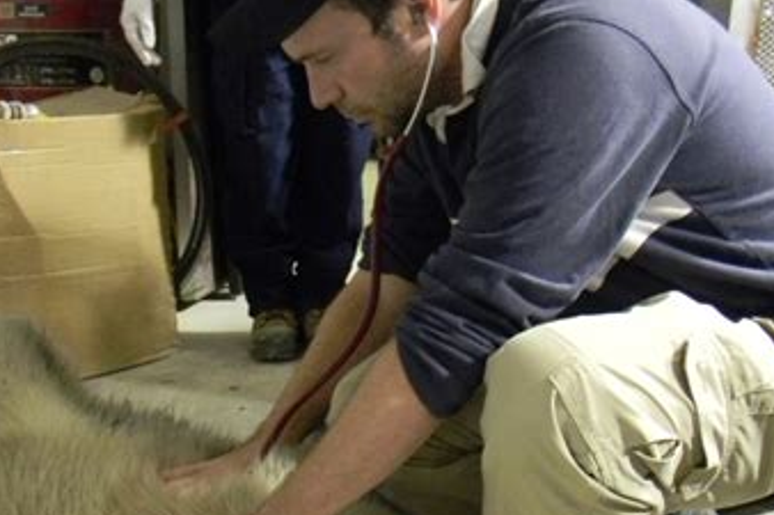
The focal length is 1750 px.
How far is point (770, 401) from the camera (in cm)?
211.6
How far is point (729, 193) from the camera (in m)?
2.10
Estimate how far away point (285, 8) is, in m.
1.99
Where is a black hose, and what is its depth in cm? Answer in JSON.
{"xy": [117, 78], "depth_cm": 366.7}
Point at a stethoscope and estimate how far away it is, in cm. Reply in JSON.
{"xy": [374, 257], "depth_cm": 238.0}
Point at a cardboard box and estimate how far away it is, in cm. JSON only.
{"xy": [51, 220], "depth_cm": 323.3}
